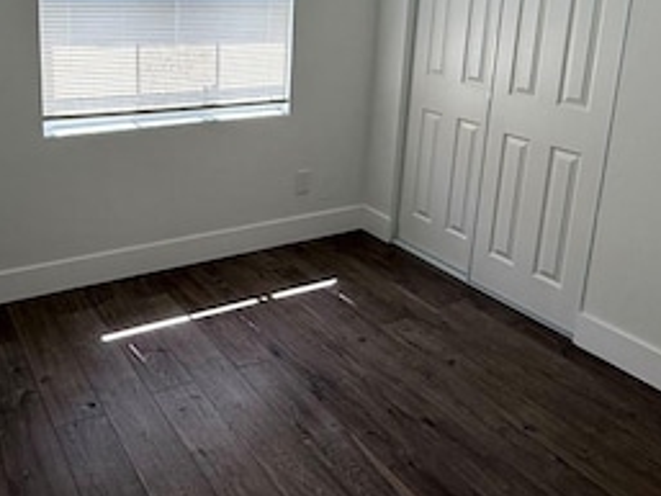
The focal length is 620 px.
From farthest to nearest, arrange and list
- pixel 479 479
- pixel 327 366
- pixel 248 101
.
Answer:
pixel 248 101 > pixel 327 366 > pixel 479 479

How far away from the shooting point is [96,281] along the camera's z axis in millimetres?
2965

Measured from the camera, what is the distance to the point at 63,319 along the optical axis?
8.82 ft

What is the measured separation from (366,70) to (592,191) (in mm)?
1348

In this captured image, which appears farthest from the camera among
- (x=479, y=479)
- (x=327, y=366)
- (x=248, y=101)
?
(x=248, y=101)

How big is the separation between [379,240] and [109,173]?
5.30ft

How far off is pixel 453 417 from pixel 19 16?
226 cm

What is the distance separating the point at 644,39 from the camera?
2.38 meters

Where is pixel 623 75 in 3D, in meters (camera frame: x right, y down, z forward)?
(1.09, -0.68, 2.47)

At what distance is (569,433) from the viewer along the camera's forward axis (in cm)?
243

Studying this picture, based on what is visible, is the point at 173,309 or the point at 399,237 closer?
the point at 173,309

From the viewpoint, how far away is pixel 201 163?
3.06 metres

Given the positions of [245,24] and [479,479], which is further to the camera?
[245,24]

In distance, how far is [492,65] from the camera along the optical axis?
9.60 feet

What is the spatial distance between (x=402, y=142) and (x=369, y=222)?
549mm

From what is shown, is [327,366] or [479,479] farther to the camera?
[327,366]

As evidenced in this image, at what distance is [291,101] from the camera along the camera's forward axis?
10.6ft

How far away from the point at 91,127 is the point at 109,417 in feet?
4.13

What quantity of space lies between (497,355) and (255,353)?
979 mm

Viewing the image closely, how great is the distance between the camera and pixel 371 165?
12.0 ft

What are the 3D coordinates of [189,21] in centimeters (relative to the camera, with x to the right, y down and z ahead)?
(-68, -107, 274)

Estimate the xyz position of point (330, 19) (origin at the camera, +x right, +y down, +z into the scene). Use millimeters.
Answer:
(-8, -1227, 3172)

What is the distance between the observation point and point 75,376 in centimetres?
237
